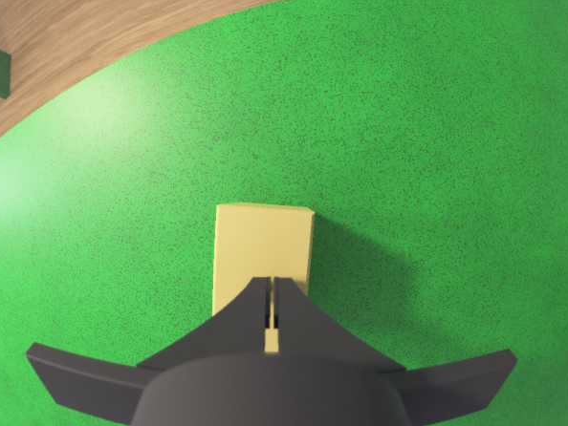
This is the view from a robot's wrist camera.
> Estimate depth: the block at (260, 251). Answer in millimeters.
116 millimeters
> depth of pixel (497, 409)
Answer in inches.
7.2 inches
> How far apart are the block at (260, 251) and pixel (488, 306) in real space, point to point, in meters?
0.179 meters
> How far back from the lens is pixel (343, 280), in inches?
7.0 inches
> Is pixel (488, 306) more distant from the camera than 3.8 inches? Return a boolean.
true
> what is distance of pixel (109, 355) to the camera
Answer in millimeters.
184 millimeters
